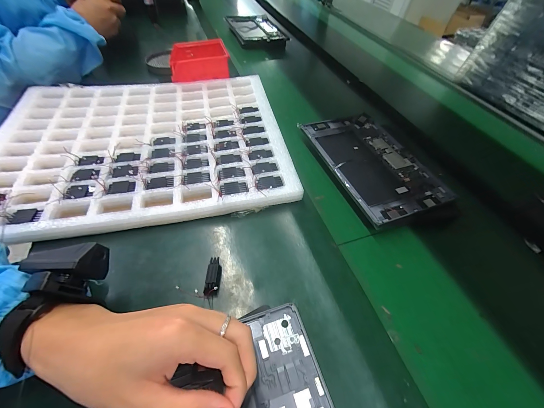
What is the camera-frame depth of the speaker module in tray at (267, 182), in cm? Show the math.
Edge pixels: (256, 184), (282, 180)
True size across the view ≈ 4.0 cm
Size in pixels = √((282 − 256)² + (184 − 180)²) = 26 px
Focal length ≈ 230 px
Distance from the camera = focal length × true size / size in pixels = 230 × 4.0 / 26 = 35.4 cm
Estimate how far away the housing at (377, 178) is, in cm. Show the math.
Edge pixels: (299, 125), (455, 216)
True size across the view ≈ 32.8 cm
Size in pixels = √((455 − 299)² + (216 − 125)²) = 181 px
Distance from the camera = focal length × true size / size in pixels = 230 × 32.8 / 181 = 41.7 cm
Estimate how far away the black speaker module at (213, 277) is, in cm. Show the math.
Edge pixels: (217, 256), (210, 297)
True size across the view ≈ 5.0 cm
Size in pixels = √((217 − 210)² + (297 − 256)²) = 42 px
Distance from the camera = focal length × true size / size in pixels = 230 × 5.0 / 42 = 27.4 cm
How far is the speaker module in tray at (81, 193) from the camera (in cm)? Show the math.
Edge pixels: (65, 192), (94, 191)
True size across the view ≈ 4.3 cm
Size in pixels = √((94 − 65)² + (192 − 191)²) = 29 px
Distance from the camera = focal length × true size / size in pixels = 230 × 4.3 / 29 = 34.1 cm
